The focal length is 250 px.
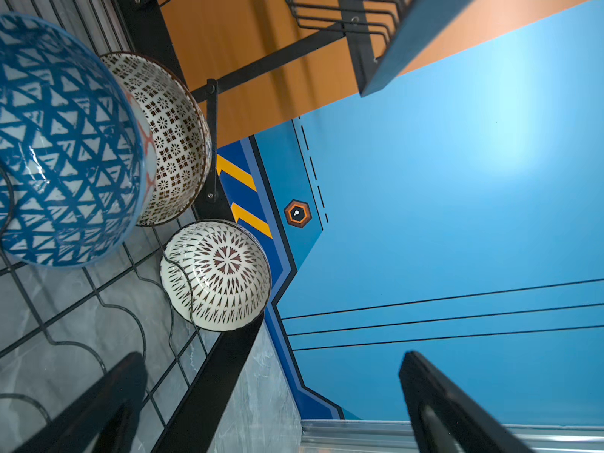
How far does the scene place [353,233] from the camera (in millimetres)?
424

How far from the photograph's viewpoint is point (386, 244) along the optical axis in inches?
16.61

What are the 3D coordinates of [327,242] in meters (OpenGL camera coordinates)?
(0.040, -0.025, -0.437)

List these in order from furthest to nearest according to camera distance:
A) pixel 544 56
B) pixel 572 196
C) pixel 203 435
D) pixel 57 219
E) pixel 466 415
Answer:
pixel 572 196 > pixel 544 56 > pixel 203 435 > pixel 57 219 > pixel 466 415

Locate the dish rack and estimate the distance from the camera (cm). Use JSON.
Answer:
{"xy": [206, 392], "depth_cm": 23.6}

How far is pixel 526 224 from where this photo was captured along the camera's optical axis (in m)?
0.380

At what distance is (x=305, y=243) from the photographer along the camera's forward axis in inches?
17.47

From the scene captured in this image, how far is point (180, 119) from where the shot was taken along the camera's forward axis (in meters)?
0.215

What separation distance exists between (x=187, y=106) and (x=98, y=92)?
0.225ft

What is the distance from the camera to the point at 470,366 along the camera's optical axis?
1.540 ft

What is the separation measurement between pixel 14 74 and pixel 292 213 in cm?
34.1

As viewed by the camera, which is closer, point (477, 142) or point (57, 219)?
point (57, 219)

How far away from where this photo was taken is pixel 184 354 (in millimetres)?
268

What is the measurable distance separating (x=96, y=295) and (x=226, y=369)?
139 mm

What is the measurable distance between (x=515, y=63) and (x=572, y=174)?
151mm

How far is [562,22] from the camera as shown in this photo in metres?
0.304

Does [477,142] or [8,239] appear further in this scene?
[477,142]

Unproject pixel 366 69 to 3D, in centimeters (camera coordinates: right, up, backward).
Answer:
(5.3, 12.3, -21.7)
